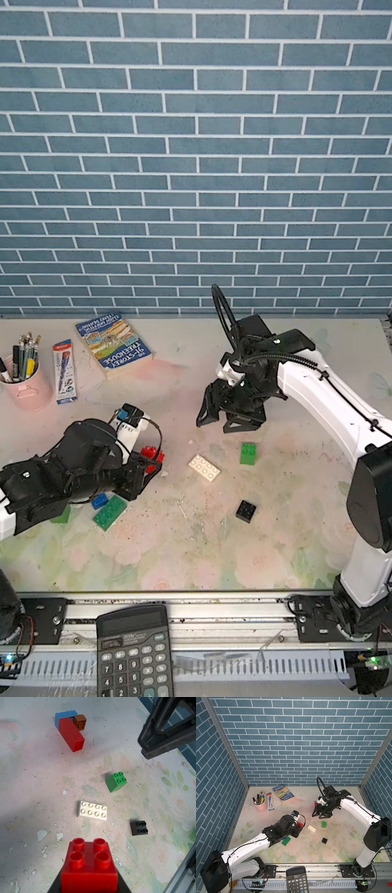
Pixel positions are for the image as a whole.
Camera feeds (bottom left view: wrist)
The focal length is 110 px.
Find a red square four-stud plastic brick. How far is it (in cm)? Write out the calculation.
Location: (88, 866)
Edge pixels: (63, 865), (114, 865)
Span in the image = 114 - 63 = 51 px
Physical span ~ 3.0 cm
Distance from the camera = focal length * physical span / span in the image = 110 * 3.0 / 51 = 6.5 cm
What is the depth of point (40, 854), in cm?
20.4
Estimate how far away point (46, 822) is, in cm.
22.5
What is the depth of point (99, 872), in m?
0.061
